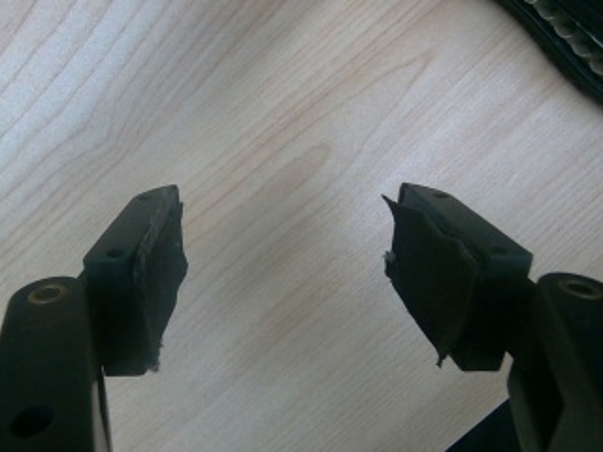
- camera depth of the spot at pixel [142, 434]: 16 centimeters.
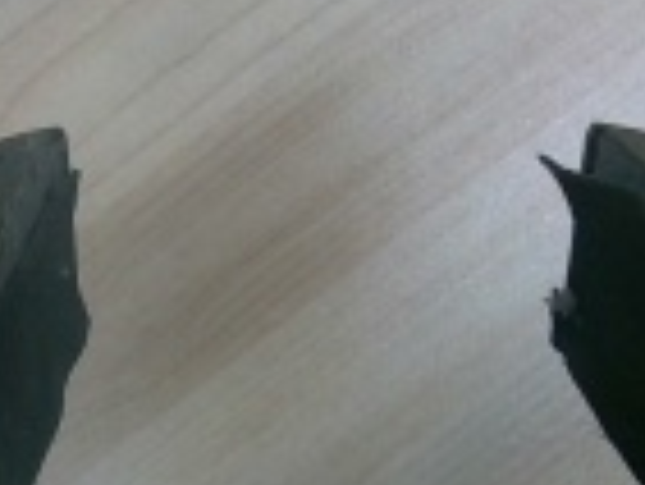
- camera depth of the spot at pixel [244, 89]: 15 centimeters.
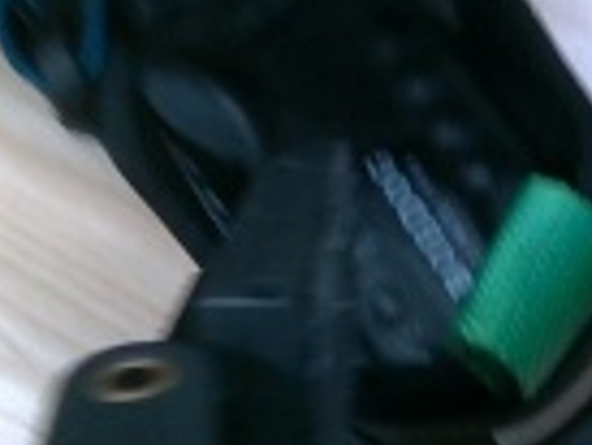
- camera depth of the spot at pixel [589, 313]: 14 centimeters.
